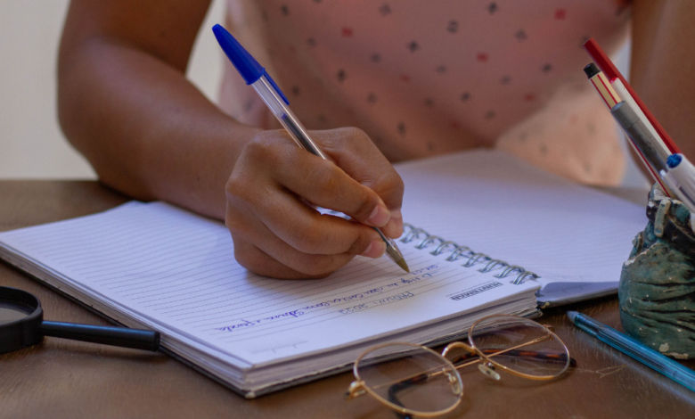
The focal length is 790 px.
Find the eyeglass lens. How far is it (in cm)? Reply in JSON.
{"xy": [411, 379], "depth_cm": 38.3}
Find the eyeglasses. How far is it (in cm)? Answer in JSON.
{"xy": [440, 373], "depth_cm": 38.6}
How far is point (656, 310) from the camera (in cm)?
40.3
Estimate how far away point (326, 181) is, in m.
0.43
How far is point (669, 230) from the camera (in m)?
0.39
